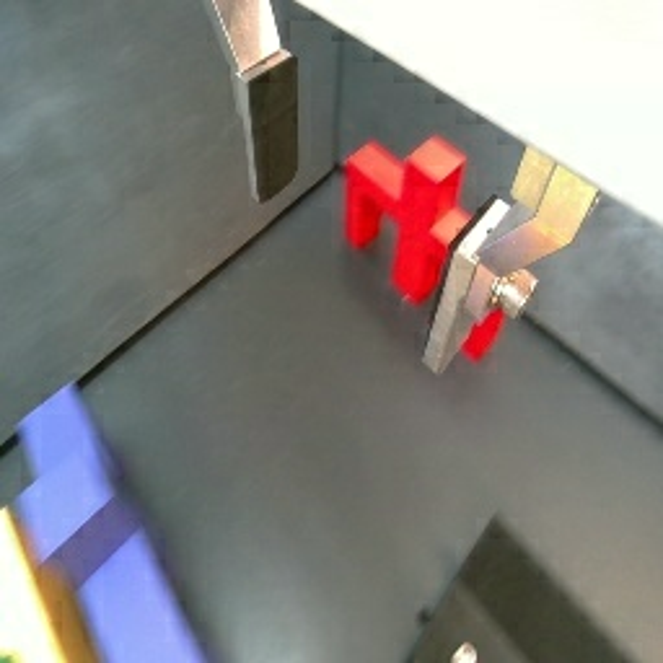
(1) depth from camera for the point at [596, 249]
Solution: about 12.3 in
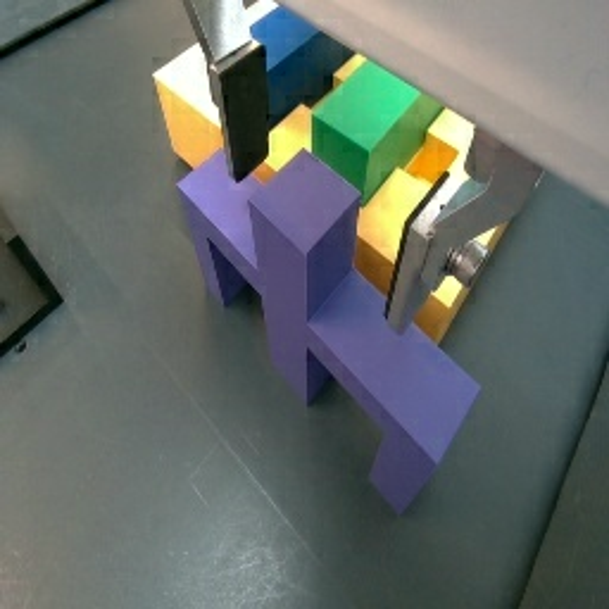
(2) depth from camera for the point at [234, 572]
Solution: about 6.9 in
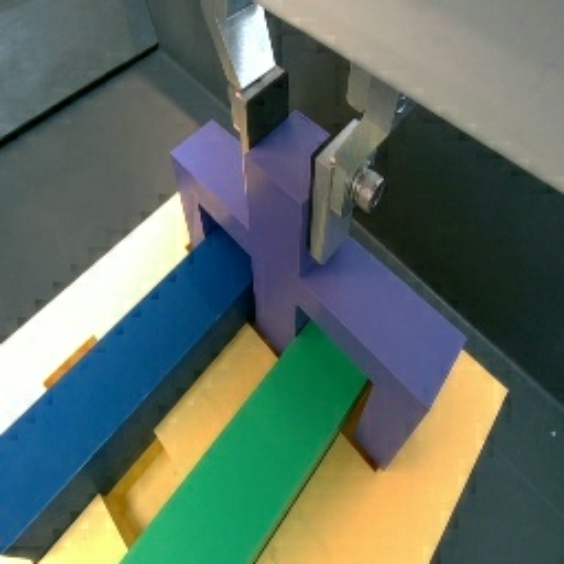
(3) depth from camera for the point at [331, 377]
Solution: about 6.6 in
